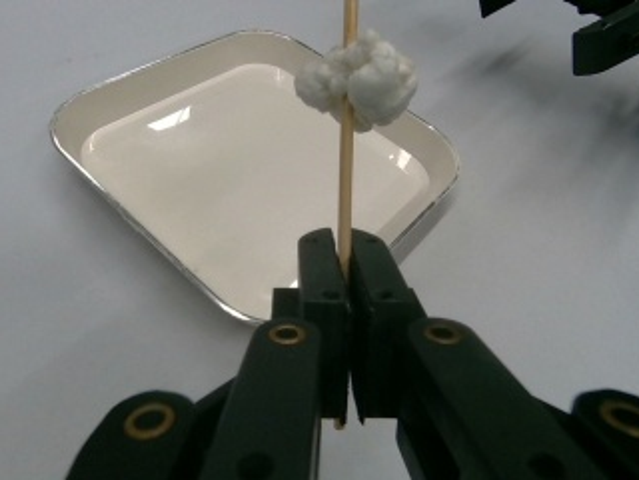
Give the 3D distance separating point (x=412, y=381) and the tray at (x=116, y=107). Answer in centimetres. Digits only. 19.6
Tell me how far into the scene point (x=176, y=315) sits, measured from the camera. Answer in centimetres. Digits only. 15.8
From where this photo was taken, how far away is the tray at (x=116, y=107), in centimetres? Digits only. 20.4
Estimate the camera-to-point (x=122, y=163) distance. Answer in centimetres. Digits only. 19.3
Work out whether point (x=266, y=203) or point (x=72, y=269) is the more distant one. point (x=266, y=203)
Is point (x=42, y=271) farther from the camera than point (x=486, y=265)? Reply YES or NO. NO.
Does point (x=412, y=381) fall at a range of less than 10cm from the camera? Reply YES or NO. YES.
